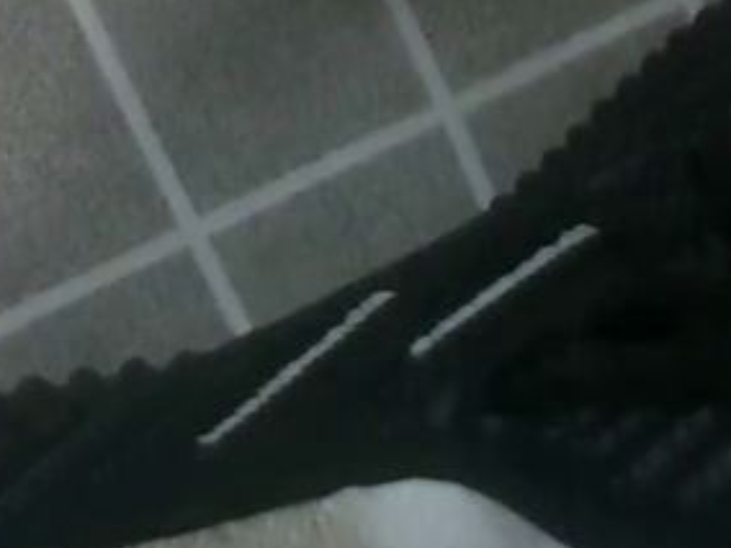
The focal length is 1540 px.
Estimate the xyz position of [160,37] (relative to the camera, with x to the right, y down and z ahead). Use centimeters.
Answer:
(-2.7, -3.1, 20.9)

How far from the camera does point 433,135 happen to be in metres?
0.217

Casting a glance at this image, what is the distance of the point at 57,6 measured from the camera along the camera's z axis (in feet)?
0.676

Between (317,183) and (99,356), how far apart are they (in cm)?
3.8

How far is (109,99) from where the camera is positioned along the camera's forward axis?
8.16 inches

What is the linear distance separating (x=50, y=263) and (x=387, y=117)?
5.0 cm

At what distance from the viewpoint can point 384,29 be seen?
21.6 cm

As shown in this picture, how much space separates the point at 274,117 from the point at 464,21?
0.030 meters

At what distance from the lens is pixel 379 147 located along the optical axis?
21.6 centimetres

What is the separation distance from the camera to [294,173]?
213mm

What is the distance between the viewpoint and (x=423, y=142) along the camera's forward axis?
0.712 feet

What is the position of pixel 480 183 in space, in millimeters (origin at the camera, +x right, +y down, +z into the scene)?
(16, -12, 219)

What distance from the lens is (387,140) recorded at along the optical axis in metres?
0.216
